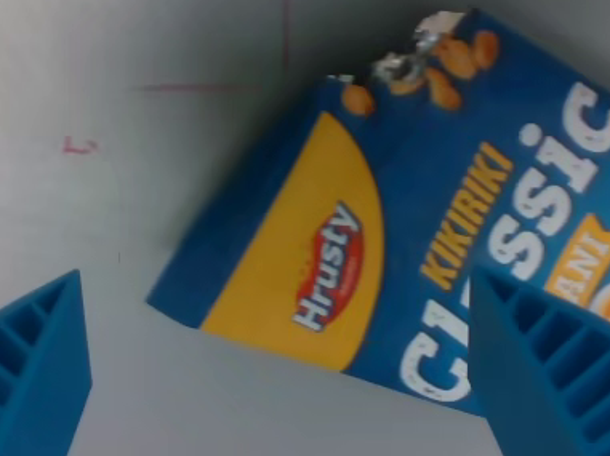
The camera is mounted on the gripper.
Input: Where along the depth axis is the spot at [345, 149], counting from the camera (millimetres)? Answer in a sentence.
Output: The depth is 311 millimeters.
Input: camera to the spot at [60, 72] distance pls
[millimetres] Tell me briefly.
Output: Roughly 329 millimeters.
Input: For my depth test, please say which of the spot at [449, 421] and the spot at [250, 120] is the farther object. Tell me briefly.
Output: The spot at [449, 421], I'd say.
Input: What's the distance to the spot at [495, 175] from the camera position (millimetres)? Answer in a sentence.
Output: The camera is 313 millimeters from the spot at [495, 175].
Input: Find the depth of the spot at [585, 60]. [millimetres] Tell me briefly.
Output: Depth: 339 millimeters.
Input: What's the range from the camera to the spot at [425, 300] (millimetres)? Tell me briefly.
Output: Somewhere near 332 millimeters.
